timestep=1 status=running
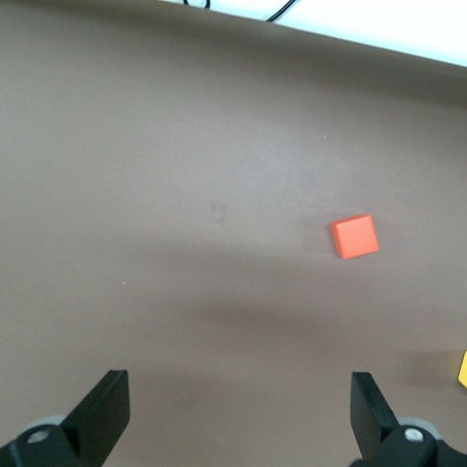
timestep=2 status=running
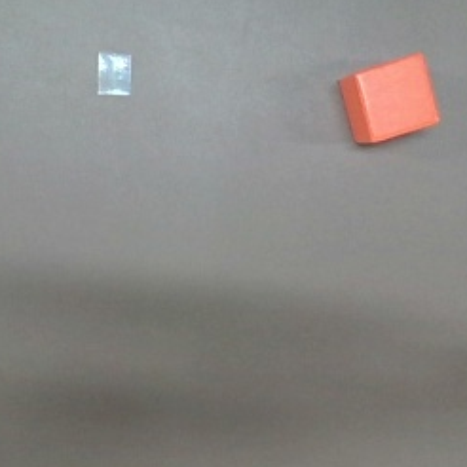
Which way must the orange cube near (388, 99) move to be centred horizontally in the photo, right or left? Left.
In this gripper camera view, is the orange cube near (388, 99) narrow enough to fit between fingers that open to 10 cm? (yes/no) Yes.
